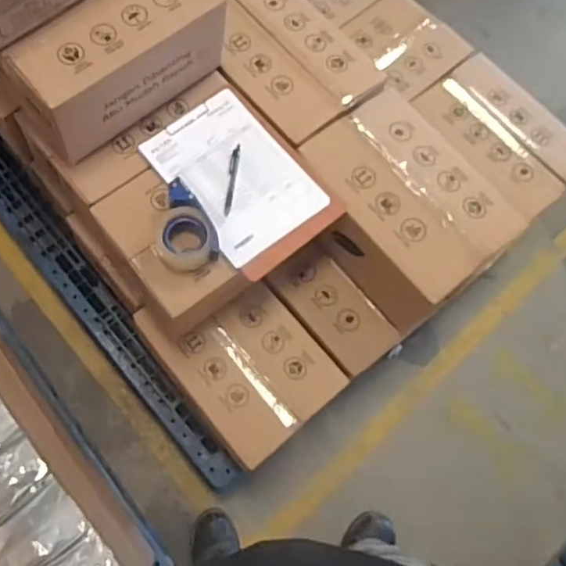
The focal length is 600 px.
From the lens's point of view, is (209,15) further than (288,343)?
No

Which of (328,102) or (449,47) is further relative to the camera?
(449,47)

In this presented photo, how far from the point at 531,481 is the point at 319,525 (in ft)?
1.620

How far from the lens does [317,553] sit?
0.513 meters

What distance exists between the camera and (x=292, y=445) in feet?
4.525

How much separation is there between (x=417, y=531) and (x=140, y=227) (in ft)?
2.962

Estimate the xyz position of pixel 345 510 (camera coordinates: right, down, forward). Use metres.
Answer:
(0.120, 0.487, 1.381)

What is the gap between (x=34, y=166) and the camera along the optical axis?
1.184 meters

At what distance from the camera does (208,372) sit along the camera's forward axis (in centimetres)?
113.3

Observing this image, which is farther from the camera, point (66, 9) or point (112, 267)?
point (112, 267)

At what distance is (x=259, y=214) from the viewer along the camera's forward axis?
104.1cm

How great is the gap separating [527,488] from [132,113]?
1.181 meters

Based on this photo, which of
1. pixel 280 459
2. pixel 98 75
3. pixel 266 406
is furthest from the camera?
pixel 280 459

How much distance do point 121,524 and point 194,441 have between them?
298 millimetres

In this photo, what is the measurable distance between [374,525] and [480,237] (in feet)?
2.210

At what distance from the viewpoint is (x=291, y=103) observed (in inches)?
44.40

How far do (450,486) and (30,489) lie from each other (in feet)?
2.958

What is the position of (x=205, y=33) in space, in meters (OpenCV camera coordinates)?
(-0.139, -0.432, 0.991)

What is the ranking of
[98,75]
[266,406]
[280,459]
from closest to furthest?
[98,75], [266,406], [280,459]

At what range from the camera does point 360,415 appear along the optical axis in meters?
1.432

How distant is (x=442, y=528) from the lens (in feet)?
4.611

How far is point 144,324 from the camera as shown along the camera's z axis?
1.143m

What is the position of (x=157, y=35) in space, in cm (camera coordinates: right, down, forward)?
(-20.9, -40.7, 93.0)
